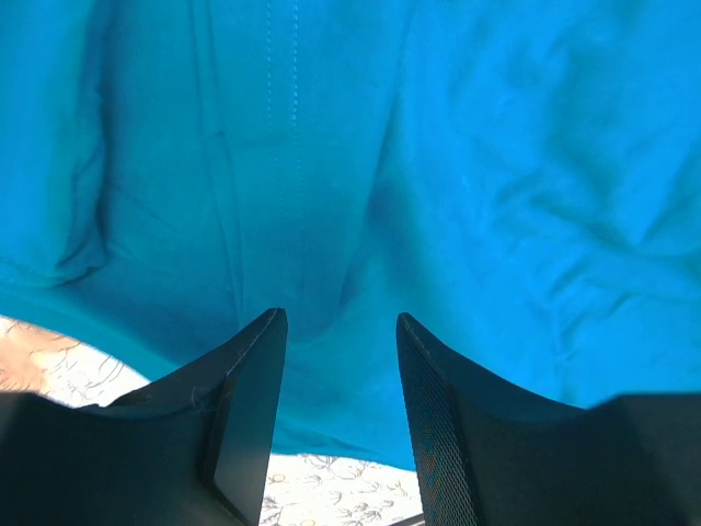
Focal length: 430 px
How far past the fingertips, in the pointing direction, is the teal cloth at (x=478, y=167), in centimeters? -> 4.4cm
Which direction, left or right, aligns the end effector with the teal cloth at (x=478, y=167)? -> right
